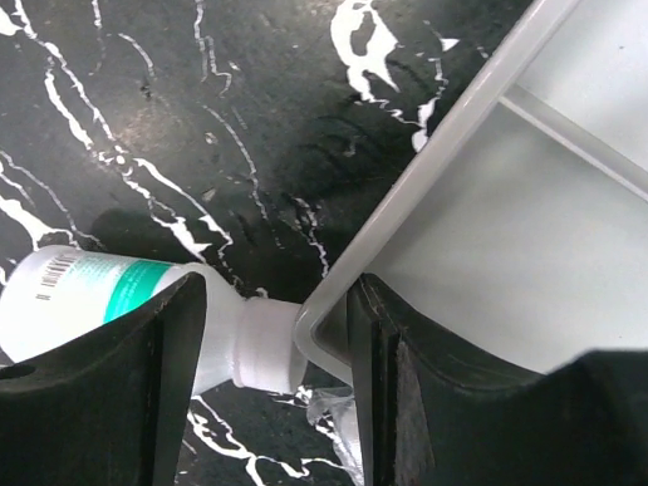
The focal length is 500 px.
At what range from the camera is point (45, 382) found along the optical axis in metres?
0.065

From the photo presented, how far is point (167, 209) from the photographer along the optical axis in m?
0.174

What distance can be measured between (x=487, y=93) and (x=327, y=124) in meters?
0.049

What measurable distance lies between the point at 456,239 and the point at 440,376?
0.091m

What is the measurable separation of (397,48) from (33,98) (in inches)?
4.94

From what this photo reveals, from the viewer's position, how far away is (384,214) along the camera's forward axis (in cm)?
13.2

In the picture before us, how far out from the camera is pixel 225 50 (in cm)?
14.3

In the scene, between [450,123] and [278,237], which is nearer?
[450,123]

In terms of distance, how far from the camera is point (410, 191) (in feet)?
0.420

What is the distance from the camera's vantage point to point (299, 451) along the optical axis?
21.8cm

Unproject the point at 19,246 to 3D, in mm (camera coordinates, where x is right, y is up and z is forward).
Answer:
(-127, -2, 200)

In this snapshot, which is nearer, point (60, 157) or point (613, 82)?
point (613, 82)

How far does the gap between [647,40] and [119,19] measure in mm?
145

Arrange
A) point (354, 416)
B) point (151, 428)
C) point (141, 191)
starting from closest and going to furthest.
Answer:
point (151, 428) < point (141, 191) < point (354, 416)

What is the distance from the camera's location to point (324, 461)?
0.218m

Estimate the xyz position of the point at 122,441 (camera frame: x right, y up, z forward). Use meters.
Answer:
(-0.031, -0.030, 0.075)

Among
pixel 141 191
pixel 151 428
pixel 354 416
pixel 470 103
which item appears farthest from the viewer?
pixel 354 416

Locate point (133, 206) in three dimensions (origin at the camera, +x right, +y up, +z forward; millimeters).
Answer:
(-69, 13, 177)

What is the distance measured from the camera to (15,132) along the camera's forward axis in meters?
0.173

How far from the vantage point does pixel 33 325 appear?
6.17 inches

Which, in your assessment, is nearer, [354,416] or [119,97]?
[119,97]

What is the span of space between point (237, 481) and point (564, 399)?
23.1 cm

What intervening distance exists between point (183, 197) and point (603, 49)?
131 mm
